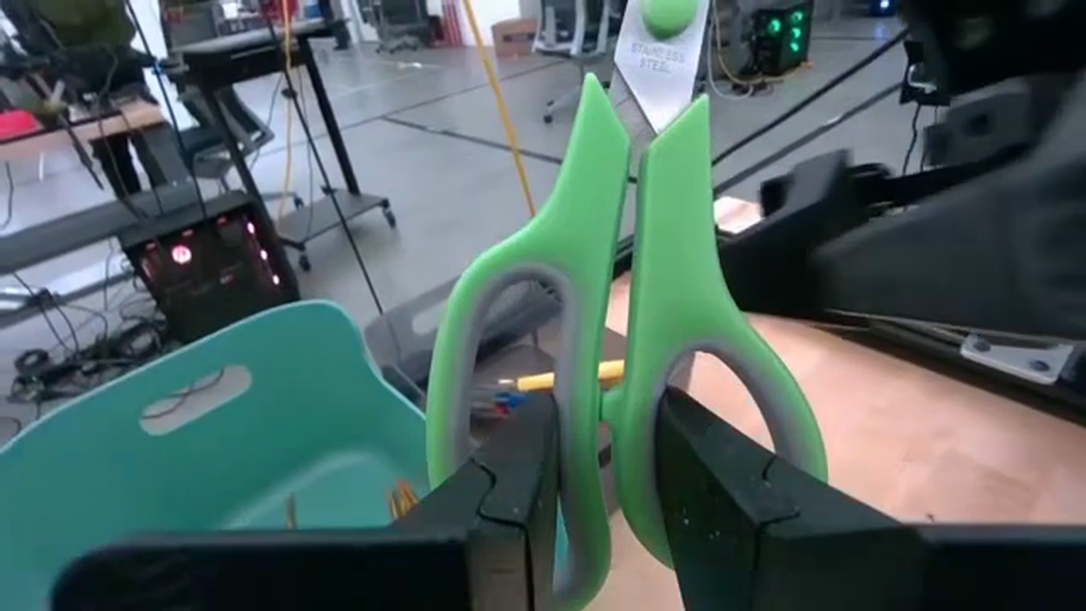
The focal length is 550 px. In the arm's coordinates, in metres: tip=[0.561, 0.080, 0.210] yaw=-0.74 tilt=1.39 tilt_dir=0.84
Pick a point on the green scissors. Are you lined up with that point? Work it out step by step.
Green scissors: at (688, 319)
Where the gripper would land, going straight down: (598, 408)
Offset right in the image ≈ 0.016 m
Offset up in the image ≈ -0.001 m
Image right, in the arm's axes = (cos(yaw), sin(yaw)) = (cos(-0.74), sin(-0.74)) = (0.738, -0.674)
Image up, in the arm's axes = (-sin(yaw), cos(yaw)) = (0.674, 0.738)
Move = offset right × image right + offset up × image up = 0.016 × (0.738, -0.674) + (-0.001) × (0.674, 0.738) = (0.011, -0.012) m
Goal = tip + move = (0.561, 0.080) + (0.011, -0.012) = (0.572, 0.068) m
Length of the move = √(0.011² + (-0.012)²) = 0.016 m
Lined up (within 0.02 m)? 0.016 < 0.02, so yes
